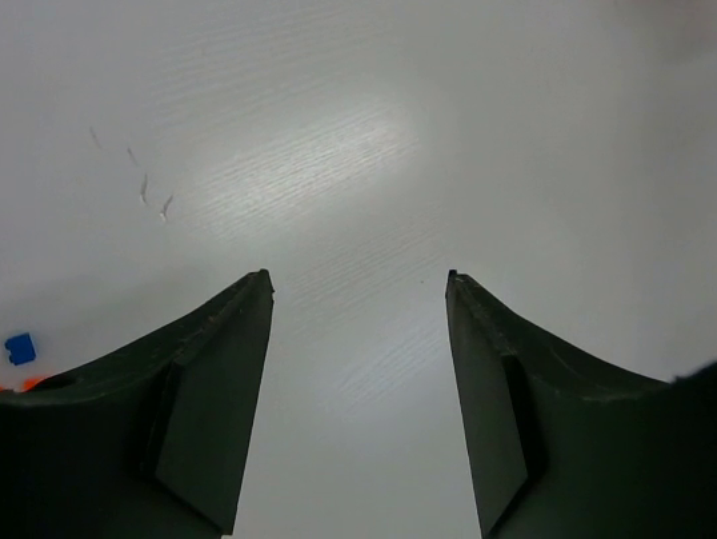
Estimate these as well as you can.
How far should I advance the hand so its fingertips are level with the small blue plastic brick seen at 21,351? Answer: ~0.050 m.
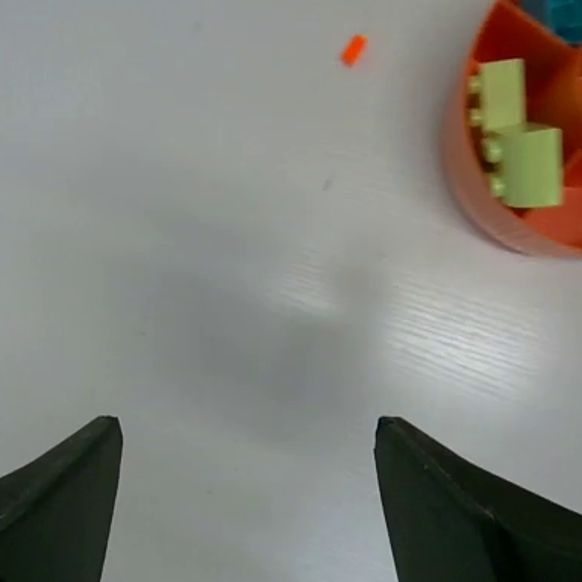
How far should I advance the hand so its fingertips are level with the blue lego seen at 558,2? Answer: ~0.238 m.
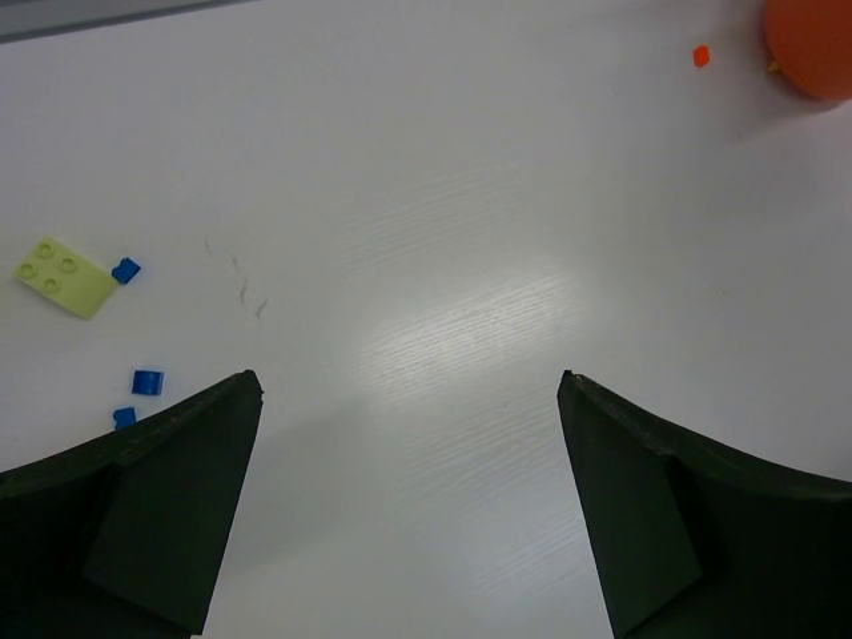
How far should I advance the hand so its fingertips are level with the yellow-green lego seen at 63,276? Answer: ~0.153 m.
